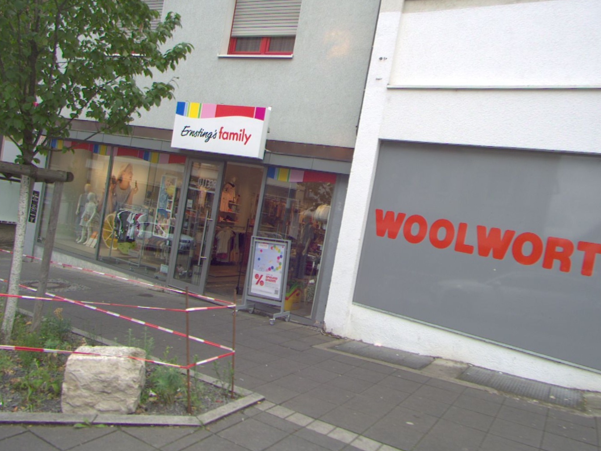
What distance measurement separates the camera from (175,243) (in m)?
8.73

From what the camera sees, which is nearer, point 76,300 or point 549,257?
point 549,257

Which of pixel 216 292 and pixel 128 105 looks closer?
pixel 128 105

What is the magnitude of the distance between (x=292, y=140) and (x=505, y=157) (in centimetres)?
360

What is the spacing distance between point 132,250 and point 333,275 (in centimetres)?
598

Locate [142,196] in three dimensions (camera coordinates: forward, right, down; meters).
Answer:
(11.01, -3.87, -0.67)

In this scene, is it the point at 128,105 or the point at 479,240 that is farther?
the point at 479,240

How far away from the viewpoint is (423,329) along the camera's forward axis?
6.10 meters

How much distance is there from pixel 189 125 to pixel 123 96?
3620mm

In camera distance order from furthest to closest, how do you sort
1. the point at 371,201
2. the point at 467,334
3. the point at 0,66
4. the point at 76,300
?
the point at 76,300
the point at 371,201
the point at 467,334
the point at 0,66

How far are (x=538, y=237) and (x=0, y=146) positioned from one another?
575 inches

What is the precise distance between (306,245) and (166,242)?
3196mm

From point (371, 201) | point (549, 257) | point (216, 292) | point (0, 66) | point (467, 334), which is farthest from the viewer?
point (216, 292)

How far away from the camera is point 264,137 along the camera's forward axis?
749 centimetres

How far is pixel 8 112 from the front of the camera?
162 inches

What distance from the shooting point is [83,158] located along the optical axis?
38.6 ft

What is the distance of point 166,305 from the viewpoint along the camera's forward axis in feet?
25.2

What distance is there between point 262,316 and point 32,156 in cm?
423

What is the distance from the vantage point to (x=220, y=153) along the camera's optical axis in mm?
7775

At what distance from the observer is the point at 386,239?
6.48 m

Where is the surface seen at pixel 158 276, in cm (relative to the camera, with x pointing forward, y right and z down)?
(902, -287, 101)

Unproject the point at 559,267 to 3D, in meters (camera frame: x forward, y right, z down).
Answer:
(5.27, 3.17, 0.49)

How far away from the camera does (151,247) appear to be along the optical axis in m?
10.3
